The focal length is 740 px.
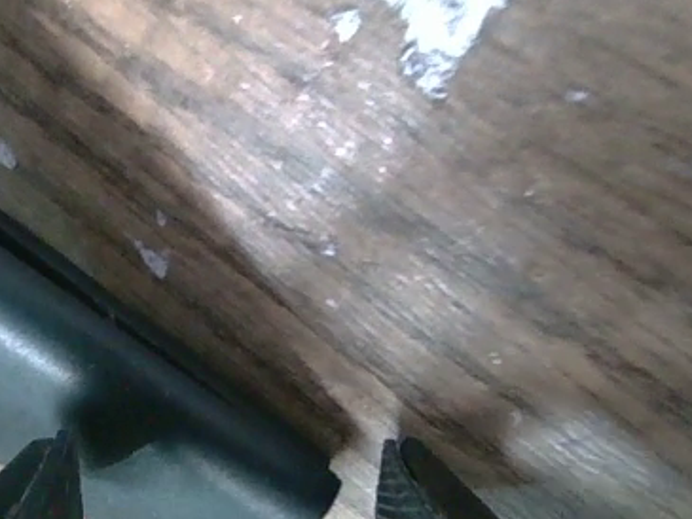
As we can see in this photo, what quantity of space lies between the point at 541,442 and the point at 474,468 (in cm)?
1.0

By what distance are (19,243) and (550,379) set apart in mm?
67

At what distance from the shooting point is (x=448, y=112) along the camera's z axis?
77 millimetres

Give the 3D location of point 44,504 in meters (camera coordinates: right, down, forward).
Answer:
(-0.030, 0.025, 0.072)

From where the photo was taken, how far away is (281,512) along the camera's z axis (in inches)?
3.81

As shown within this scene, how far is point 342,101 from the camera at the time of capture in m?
0.082

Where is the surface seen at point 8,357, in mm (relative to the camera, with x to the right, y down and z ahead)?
(-44, 13, 92)

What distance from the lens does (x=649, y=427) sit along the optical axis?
0.082 meters

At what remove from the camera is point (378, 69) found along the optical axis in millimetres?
78

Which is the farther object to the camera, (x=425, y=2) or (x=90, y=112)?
(x=90, y=112)

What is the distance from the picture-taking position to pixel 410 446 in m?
0.089

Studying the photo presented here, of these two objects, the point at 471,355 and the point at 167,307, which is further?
the point at 167,307

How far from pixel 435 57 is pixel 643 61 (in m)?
0.019

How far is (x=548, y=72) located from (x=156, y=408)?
61mm

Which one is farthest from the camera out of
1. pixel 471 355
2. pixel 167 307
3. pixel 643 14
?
pixel 167 307

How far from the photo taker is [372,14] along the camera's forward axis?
0.076m

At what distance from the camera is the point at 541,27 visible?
0.227 ft

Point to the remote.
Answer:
(61, 349)
